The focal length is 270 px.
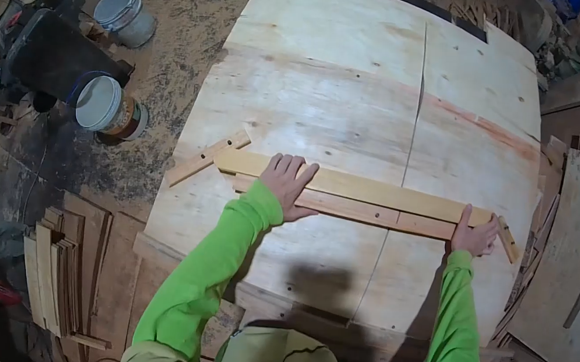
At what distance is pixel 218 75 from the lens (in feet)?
1.95

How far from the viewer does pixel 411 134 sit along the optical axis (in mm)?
571

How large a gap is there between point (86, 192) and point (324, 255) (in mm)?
1590

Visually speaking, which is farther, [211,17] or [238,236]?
[211,17]

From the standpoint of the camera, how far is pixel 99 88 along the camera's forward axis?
108.2 centimetres

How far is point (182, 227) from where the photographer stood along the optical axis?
550 millimetres

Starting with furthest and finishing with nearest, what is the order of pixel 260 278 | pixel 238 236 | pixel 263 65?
pixel 263 65 > pixel 260 278 > pixel 238 236

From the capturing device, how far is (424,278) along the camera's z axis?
1.767 feet

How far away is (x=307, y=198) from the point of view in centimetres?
53.2

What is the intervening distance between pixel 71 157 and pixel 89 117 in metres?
0.63

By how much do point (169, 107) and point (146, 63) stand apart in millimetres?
406

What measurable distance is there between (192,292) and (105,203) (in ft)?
4.70

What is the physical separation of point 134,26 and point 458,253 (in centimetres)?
200.6

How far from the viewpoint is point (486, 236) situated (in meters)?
0.49

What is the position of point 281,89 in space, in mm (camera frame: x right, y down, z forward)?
(-15, -208, 586)

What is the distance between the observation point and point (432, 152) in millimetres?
568

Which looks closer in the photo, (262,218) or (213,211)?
(262,218)

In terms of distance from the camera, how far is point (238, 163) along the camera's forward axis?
0.55 meters

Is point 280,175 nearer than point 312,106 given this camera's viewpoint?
Yes

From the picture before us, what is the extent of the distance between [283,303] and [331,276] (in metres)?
0.12

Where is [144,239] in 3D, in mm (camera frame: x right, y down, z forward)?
(-331, 137, 543)

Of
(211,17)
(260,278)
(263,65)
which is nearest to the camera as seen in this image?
(260,278)

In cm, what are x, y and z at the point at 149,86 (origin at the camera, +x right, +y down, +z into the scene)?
(-85.5, -58.8, 142.4)
